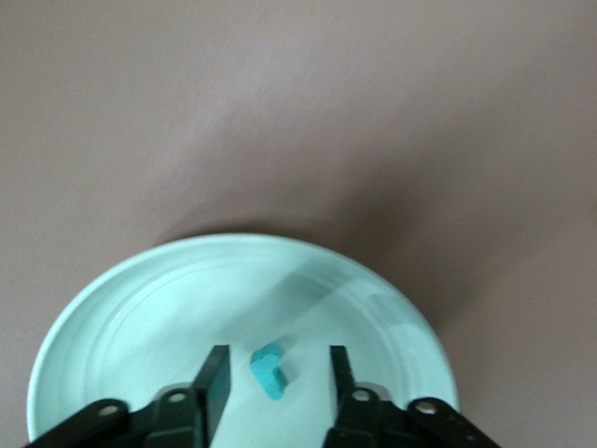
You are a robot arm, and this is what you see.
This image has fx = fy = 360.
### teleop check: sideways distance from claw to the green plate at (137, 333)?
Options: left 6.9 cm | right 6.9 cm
left 6.9 cm

